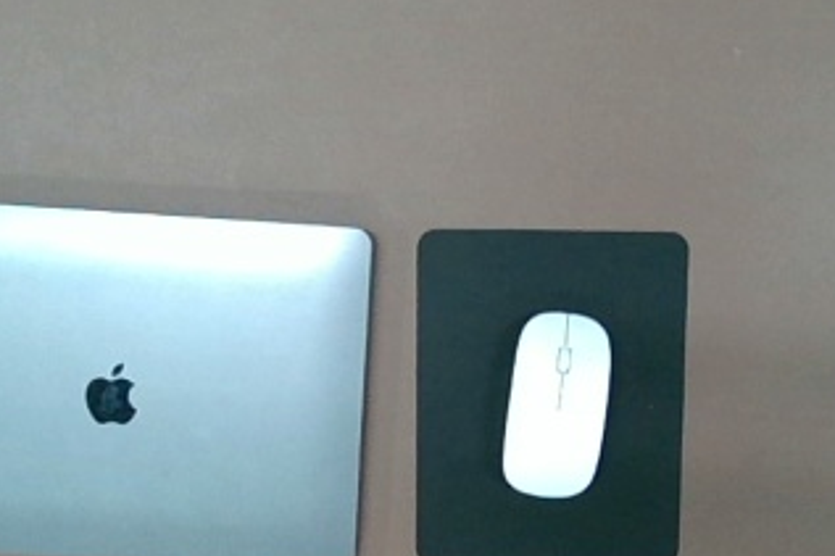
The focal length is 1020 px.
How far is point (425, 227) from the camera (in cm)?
61.4
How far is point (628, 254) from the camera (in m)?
0.620
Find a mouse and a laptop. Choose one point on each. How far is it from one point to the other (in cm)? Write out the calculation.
Mouse: at (565, 357), depth ~ 60.2 cm
Laptop: at (90, 383), depth ~ 60.8 cm
Difference across the image ~ 28.3 cm
Depth difference = 60.8 - 60.2 = 0.6 cm
Total distance = sqrt(difference across the image**2 + depth difference**2) = sqrt(28.3**2 + 0.6**2) = 28.3 cm
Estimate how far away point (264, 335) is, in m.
0.608
